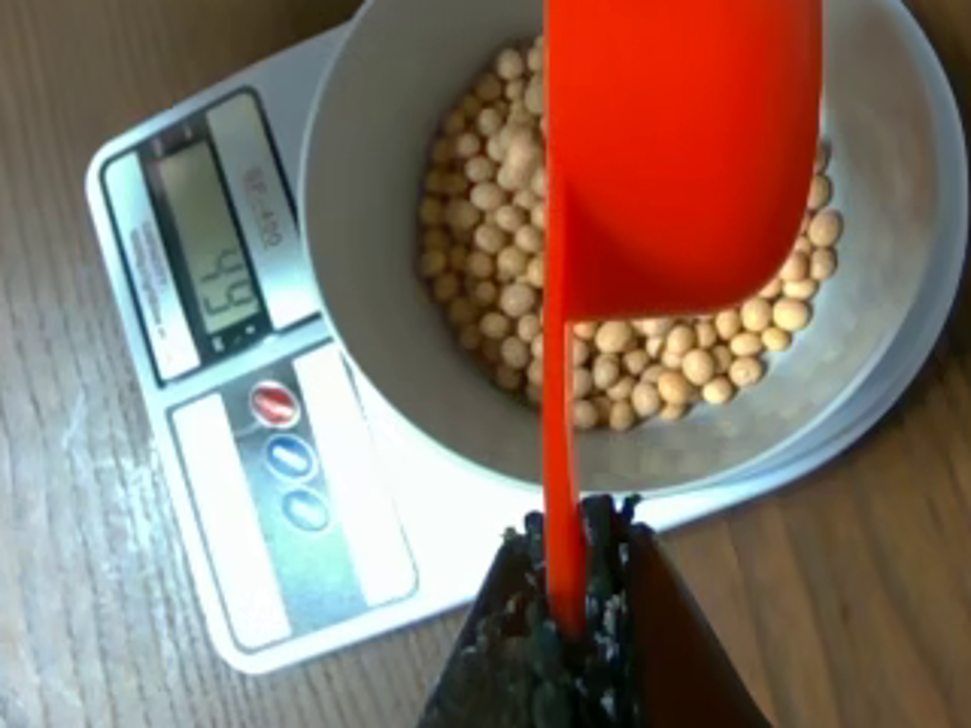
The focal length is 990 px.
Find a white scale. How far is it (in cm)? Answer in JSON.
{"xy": [341, 523], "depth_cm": 24.8}
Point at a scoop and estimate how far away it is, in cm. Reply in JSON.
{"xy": [687, 13], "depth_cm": 9.8}
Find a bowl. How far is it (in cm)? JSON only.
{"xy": [456, 4], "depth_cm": 20.9}
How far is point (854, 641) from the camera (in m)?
0.241
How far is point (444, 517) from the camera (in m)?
0.241
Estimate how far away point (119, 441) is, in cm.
28.2
